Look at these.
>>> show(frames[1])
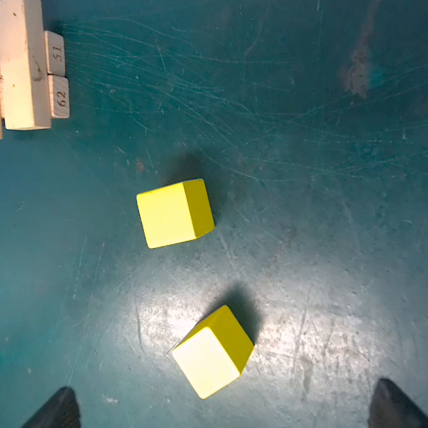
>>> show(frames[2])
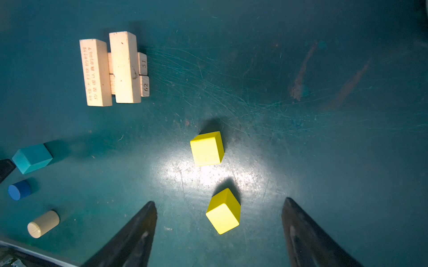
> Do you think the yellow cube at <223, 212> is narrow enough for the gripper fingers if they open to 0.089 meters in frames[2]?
Yes.
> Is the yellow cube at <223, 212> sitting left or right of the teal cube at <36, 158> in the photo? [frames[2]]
Right.
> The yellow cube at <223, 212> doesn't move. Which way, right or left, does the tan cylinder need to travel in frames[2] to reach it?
Right.
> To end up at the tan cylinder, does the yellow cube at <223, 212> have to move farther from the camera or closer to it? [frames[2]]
Farther.
